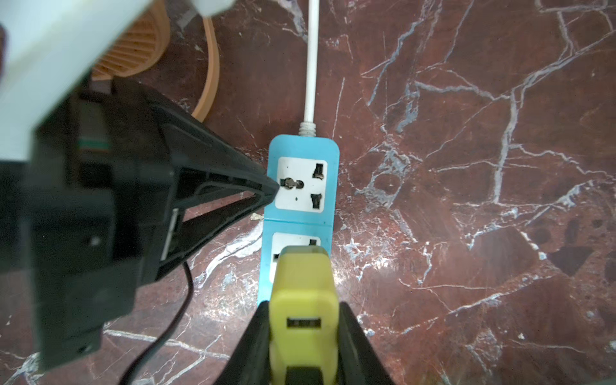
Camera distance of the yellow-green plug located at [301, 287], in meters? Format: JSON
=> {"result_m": 0.084}
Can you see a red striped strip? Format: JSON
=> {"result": false}
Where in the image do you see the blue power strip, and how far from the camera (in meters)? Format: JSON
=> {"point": [301, 176], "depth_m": 0.150}
